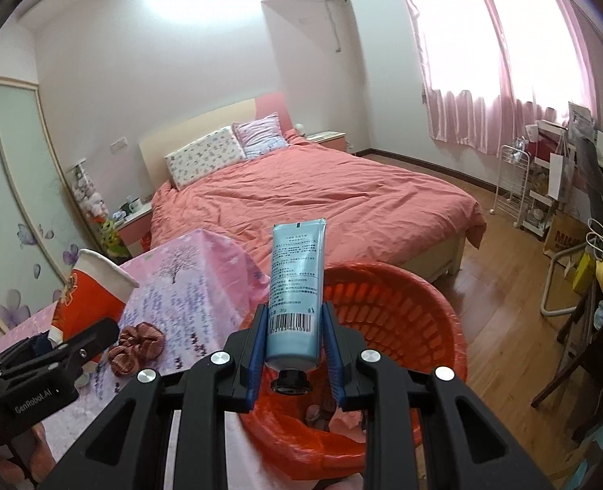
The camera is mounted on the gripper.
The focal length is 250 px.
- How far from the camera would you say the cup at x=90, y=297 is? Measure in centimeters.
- Approximately 11.4 centimeters
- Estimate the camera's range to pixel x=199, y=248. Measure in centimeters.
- Approximately 47.1 centimeters
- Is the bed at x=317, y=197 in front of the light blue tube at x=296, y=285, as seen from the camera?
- No
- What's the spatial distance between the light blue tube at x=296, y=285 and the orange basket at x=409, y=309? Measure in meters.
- Approximately 0.264 meters
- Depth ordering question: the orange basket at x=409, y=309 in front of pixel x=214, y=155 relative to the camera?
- Yes
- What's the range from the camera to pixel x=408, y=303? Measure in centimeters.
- Approximately 31.7 centimeters
